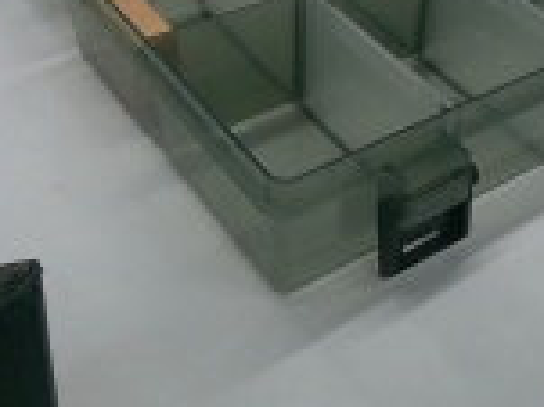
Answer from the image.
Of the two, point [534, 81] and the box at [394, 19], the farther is the box at [394, 19].
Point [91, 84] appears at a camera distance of 0.257 meters.
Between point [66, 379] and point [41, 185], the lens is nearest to point [66, 379].
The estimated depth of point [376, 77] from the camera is 0.206 meters.
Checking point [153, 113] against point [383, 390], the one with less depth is point [383, 390].
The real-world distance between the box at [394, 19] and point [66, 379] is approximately 0.147 meters.
